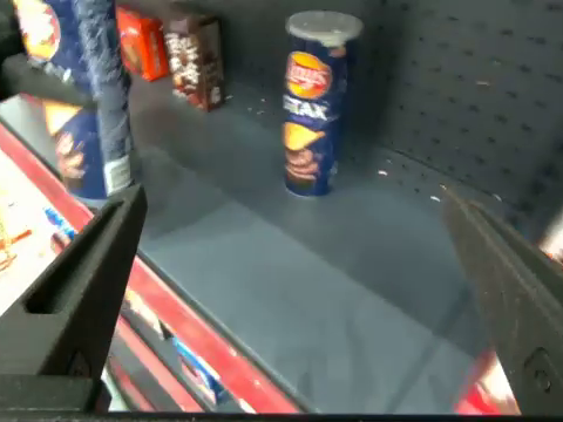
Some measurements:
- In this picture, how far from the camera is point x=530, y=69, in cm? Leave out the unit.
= 34.9
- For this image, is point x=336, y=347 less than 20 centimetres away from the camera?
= no
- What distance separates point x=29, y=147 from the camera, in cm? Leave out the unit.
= 55.1
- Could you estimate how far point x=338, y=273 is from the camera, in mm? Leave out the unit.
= 404
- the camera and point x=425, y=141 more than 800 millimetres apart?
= no
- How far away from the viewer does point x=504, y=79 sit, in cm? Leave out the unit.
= 36.7
